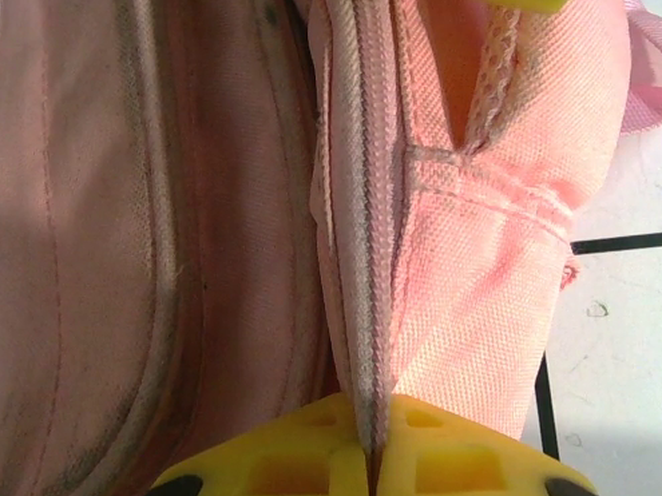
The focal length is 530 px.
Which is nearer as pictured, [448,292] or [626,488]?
[448,292]

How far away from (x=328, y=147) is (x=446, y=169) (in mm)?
19

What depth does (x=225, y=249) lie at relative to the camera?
4.49 inches

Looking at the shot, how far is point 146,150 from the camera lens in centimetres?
10.8

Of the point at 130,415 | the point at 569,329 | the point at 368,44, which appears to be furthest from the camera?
the point at 569,329

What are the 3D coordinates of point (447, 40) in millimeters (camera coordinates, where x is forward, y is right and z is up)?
(83, 19, 33)

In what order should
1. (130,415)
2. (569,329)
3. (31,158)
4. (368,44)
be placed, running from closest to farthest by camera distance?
1. (368,44)
2. (130,415)
3. (31,158)
4. (569,329)

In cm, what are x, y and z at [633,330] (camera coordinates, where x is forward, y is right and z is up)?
(14.0, 8.2, -2.3)

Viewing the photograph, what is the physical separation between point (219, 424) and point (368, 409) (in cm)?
4.4

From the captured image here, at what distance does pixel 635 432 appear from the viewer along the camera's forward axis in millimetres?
134

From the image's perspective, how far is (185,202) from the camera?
111 mm

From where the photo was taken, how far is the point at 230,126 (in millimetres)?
117

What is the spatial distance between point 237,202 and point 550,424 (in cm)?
10.2

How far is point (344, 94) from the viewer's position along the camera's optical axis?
0.260 feet

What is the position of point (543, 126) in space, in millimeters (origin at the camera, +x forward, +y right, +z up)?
(88, 36, 21)

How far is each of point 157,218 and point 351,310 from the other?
0.047 meters

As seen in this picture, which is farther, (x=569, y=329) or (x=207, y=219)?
(x=569, y=329)

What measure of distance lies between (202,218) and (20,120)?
5.2cm

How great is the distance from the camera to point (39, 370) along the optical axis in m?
0.112

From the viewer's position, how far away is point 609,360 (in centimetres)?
14.0

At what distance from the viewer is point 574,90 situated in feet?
0.292

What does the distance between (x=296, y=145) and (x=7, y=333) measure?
7.4cm

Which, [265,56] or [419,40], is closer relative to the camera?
[419,40]
